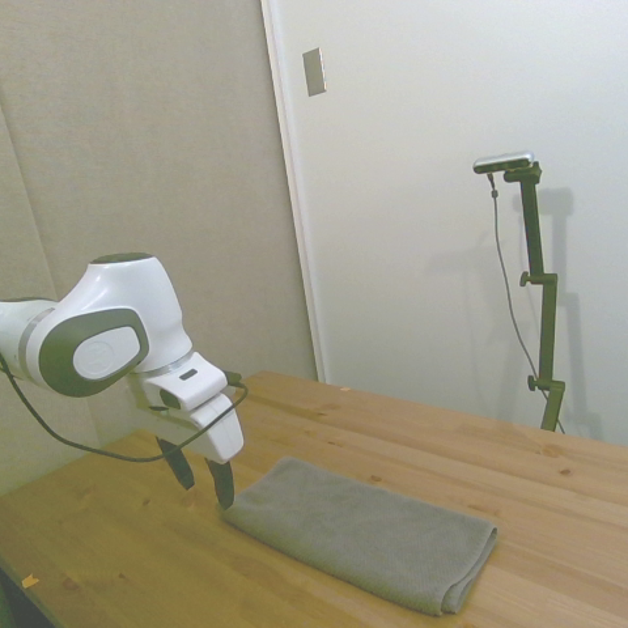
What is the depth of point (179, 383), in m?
0.600
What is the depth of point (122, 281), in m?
0.565
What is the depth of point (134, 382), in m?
0.617
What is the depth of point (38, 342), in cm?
51.7
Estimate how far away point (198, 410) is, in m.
0.596
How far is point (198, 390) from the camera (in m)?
0.594
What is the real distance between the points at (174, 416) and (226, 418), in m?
0.084
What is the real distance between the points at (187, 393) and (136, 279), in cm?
13.9
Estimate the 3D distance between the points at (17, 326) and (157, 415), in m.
0.201
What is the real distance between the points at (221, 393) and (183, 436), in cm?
8.6
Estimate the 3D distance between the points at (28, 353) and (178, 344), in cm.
15.5
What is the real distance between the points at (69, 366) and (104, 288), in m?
0.092
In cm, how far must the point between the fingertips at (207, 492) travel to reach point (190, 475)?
4.2
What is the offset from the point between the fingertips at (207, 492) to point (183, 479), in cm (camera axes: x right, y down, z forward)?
-3.7, -1.3, 1.5
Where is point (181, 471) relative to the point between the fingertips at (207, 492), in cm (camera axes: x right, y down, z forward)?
-4.0, -2.6, 1.1
